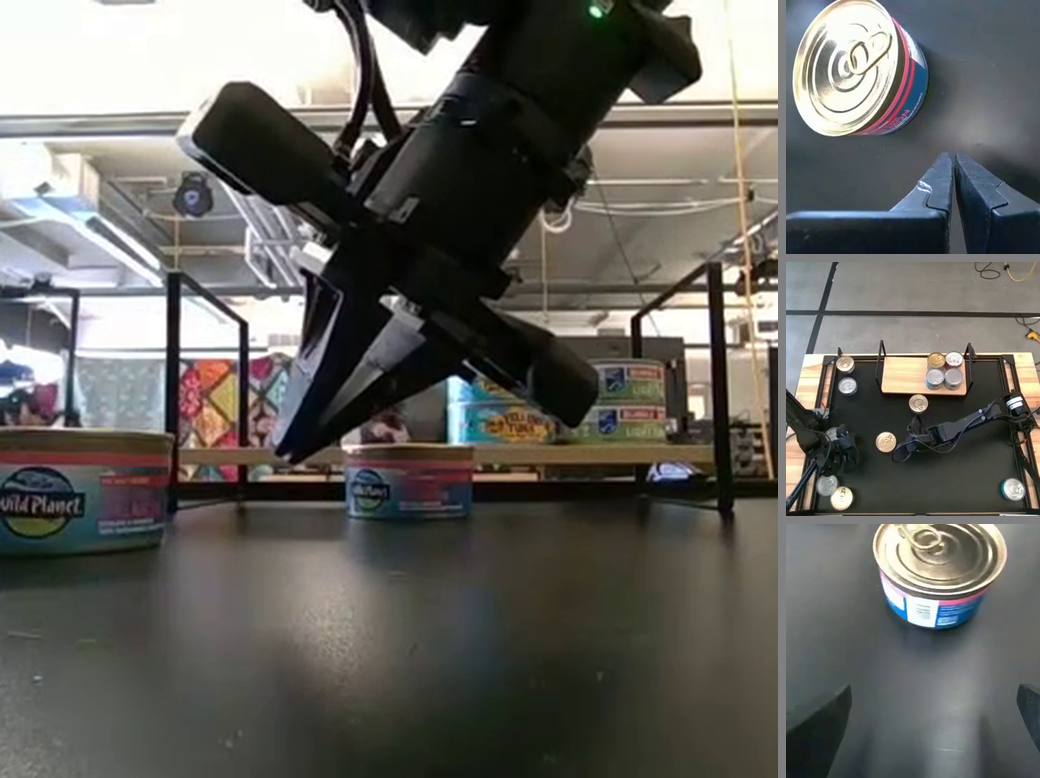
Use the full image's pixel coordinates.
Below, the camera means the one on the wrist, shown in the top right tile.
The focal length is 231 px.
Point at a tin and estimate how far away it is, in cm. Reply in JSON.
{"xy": [858, 67], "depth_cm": 13.3}
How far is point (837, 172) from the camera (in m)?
0.193
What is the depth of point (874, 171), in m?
0.176
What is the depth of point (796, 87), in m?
0.154
